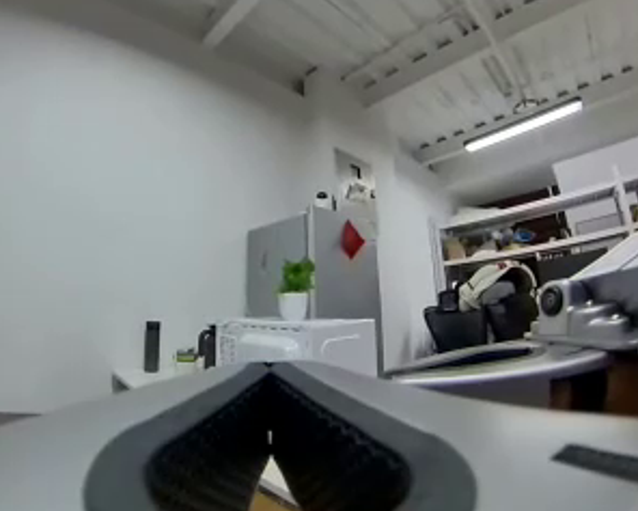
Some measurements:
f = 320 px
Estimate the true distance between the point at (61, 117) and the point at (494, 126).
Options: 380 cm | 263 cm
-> 380 cm
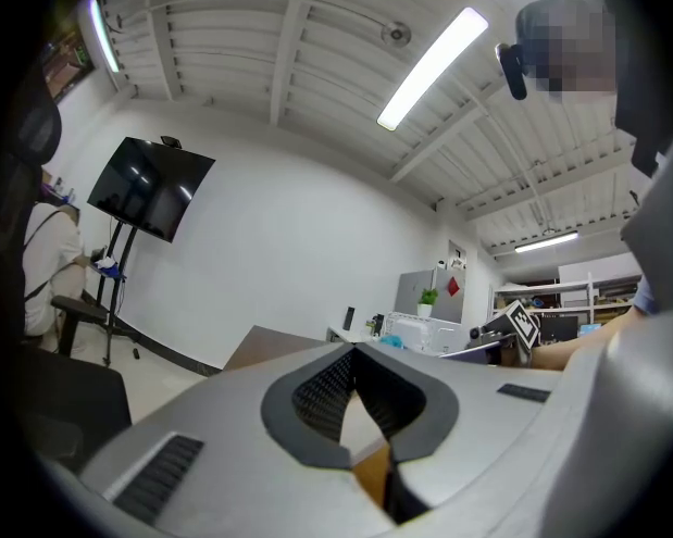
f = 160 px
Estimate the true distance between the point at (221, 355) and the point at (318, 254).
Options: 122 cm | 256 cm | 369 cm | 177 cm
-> 122 cm
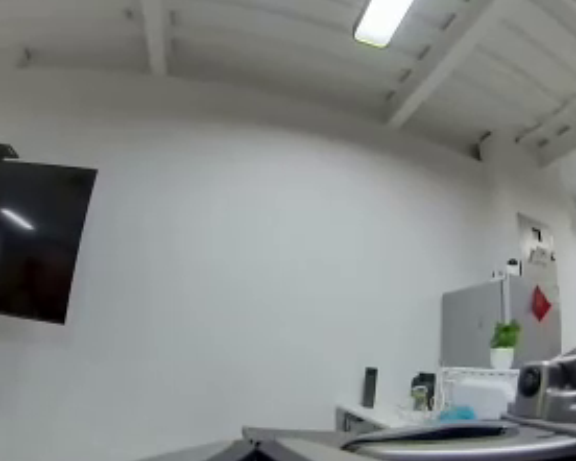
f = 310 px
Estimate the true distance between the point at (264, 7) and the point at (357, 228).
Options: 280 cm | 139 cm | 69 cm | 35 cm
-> 139 cm
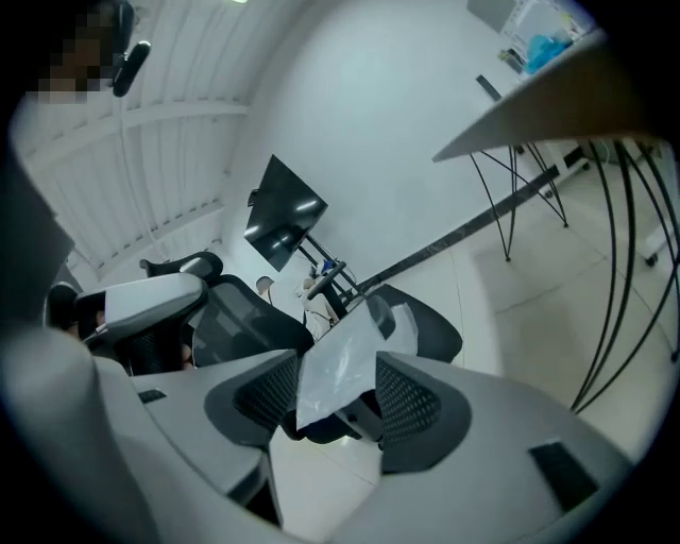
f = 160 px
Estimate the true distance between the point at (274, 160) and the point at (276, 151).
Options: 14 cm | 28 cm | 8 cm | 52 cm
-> 52 cm
